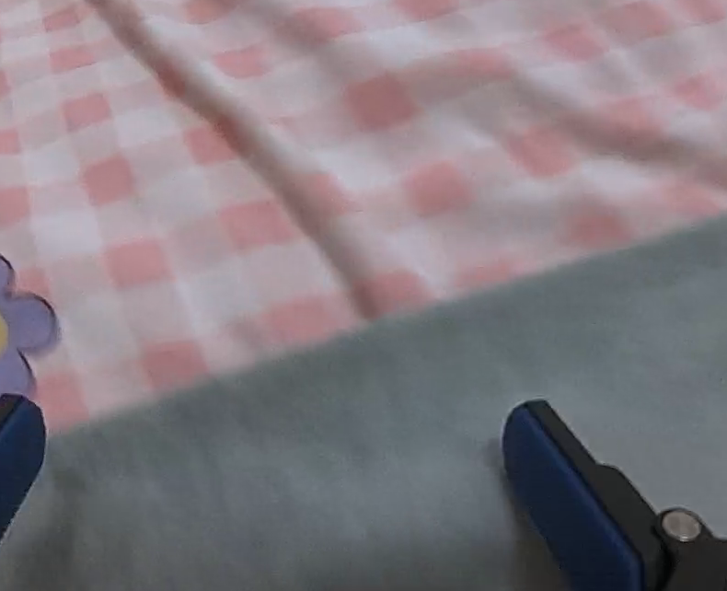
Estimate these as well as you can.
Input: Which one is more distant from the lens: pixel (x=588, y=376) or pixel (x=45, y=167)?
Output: Pixel (x=45, y=167) is farther.
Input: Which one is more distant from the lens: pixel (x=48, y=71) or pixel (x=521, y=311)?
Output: Pixel (x=48, y=71) is farther.
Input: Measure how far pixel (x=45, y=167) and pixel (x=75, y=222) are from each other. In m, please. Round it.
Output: Estimated: 0.03 m.
